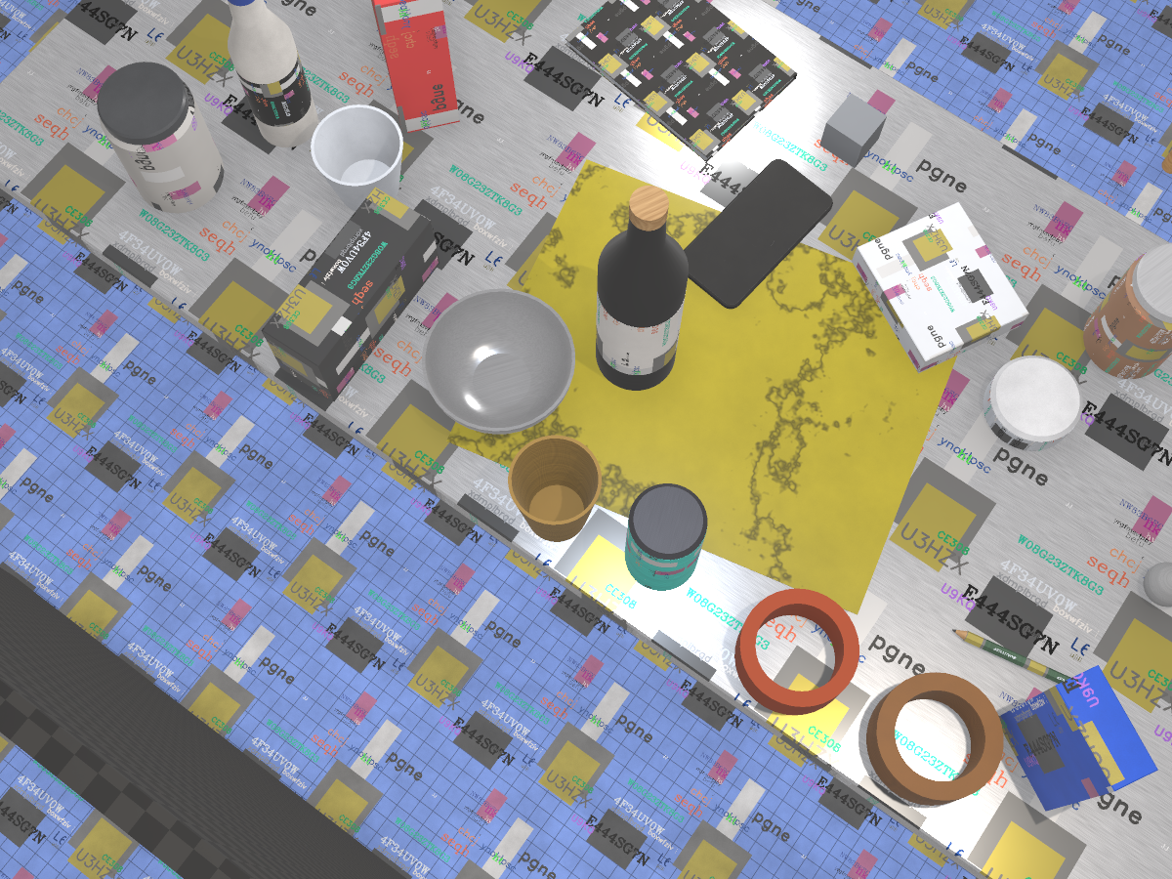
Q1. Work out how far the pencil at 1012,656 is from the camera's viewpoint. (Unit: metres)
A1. 1.30

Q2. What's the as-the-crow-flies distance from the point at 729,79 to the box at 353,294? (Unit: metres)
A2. 0.46

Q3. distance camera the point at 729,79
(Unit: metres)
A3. 1.49

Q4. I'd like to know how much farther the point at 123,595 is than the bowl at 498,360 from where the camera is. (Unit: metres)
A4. 0.77

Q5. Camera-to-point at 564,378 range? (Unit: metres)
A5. 1.36

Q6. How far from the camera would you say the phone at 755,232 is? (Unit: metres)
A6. 1.44

